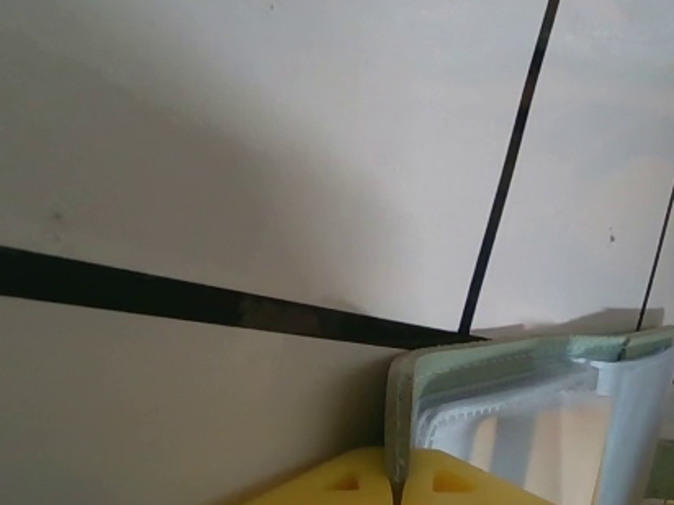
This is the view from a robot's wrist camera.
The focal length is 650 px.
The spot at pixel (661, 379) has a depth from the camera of 186 millimeters.
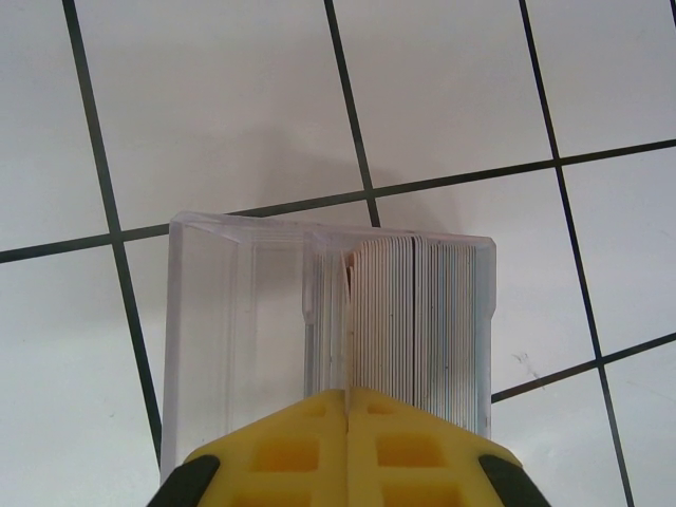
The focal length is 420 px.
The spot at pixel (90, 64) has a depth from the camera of 153 millimeters.
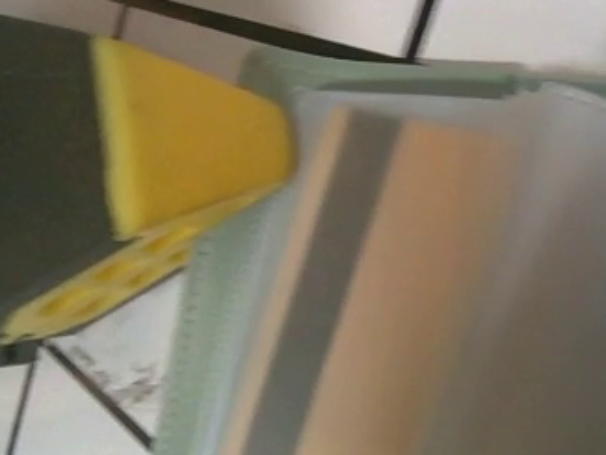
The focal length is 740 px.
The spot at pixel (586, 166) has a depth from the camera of 96 millimeters.
